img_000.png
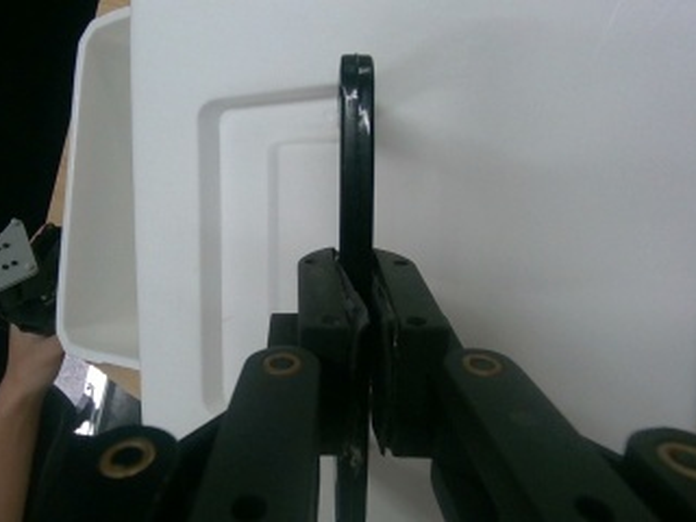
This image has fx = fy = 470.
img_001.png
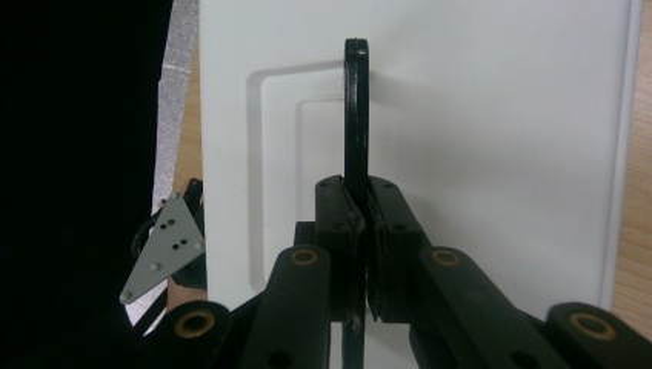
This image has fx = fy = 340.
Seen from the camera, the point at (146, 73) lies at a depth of 104 cm.
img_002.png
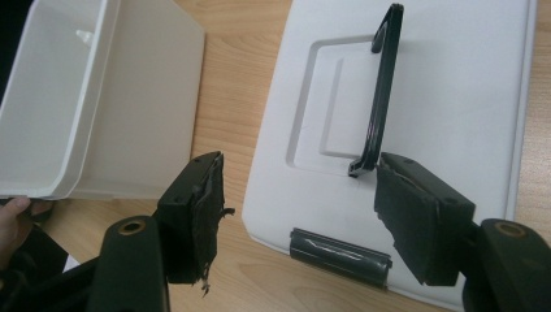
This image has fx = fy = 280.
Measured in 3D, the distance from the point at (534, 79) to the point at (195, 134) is 30 cm.
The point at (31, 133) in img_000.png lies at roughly 107 cm from the camera.
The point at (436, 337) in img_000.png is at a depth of 8 cm.
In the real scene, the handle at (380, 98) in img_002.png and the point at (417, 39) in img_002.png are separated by 7 cm, point to point.
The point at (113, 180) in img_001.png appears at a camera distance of 106 cm.
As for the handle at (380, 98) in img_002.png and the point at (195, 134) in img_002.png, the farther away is the point at (195, 134) in img_002.png.
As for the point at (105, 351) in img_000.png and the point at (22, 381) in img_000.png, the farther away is the point at (22, 381) in img_000.png.
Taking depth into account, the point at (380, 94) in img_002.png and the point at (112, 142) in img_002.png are 21 cm apart.
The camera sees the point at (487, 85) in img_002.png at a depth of 17 cm.
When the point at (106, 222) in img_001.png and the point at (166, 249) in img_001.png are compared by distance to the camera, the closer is the point at (166, 249) in img_001.png.
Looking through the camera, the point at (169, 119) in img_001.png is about 119 cm away.
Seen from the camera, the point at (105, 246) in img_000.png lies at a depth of 35 cm.
